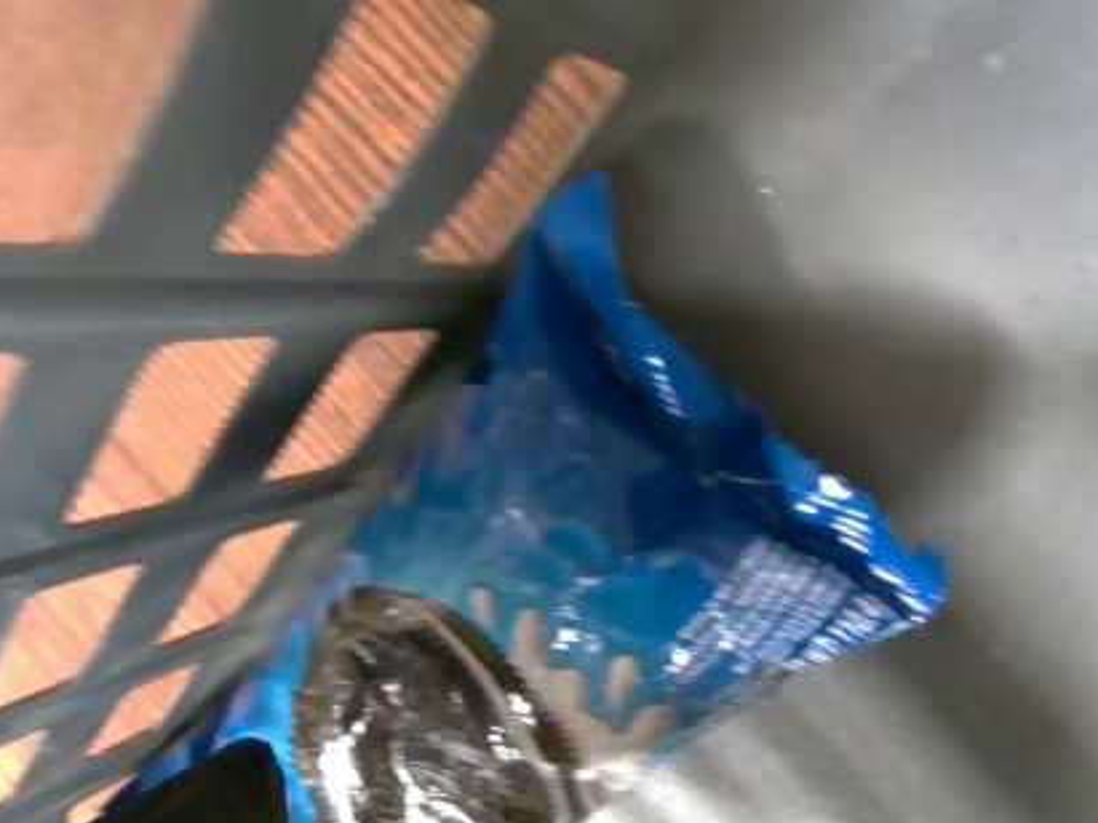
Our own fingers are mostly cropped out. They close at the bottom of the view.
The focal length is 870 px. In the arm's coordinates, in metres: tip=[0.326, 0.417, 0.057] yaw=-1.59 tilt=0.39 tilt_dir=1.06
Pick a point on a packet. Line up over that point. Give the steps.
Packet: pixel (613, 562)
Spot straight below the gripper: (698, 746)
Offset right in the picture ≈ -0.009 m
Offset up in the picture ≈ 0.023 m
Picture right, in the arm's axes = (cos(yaw), sin(yaw)) = (cos(-1.59), sin(-1.59)) = (-0.019, -1.000)
Picture up, in the arm's axes = (-sin(yaw), cos(yaw)) = (1.000, -0.019)
Move = offset right × picture right + offset up × picture up = -0.009 × (-0.019, -1.000) + 0.023 × (1.000, -0.019) = (0.023, 0.009) m
Target = tip + move = (0.326, 0.417) + (0.023, 0.009) = (0.349, 0.426) m
Length of the move = √(0.023² + 0.009²) = 0.025 m
Lined up to begin with (within 0.02 m)? 0.025 ≥ 0.02, so no
